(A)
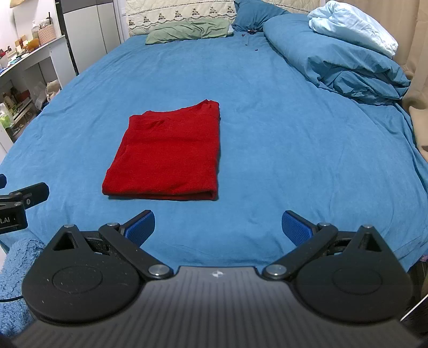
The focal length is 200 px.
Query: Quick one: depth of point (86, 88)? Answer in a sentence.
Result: The camera is separated from point (86, 88) by 806 millimeters.
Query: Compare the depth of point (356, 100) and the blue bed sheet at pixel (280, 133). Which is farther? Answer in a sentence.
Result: Given point (356, 100) and the blue bed sheet at pixel (280, 133), the farther one from the lens is point (356, 100).
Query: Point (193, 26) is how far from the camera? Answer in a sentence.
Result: From the lens, point (193, 26) is about 1230 millimeters away.
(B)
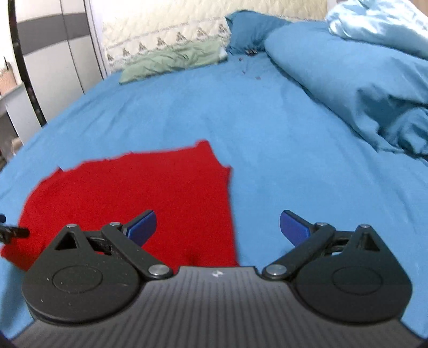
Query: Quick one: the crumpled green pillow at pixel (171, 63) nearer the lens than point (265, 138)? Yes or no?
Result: No
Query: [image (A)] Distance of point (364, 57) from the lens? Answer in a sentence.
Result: From the lens, point (364, 57) is about 482 millimeters away.
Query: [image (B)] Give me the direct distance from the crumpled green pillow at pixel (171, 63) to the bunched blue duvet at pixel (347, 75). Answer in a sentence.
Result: The 3D distance between the crumpled green pillow at pixel (171, 63) and the bunched blue duvet at pixel (347, 75) comes to 933 millimeters.
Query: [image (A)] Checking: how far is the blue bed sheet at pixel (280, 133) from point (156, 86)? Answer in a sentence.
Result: Going straight from the blue bed sheet at pixel (280, 133) to point (156, 86) covers 527 millimeters.
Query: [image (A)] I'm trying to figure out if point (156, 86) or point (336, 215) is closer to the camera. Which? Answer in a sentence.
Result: Comparing point (156, 86) with point (336, 215), the nearer to the camera is point (336, 215).
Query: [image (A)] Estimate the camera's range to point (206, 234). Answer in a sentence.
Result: Along the camera's viewing axis, point (206, 234) is 298 millimeters out.
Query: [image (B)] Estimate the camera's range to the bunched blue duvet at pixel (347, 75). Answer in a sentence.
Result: The distance between the lens and the bunched blue duvet at pixel (347, 75) is 304 millimeters.
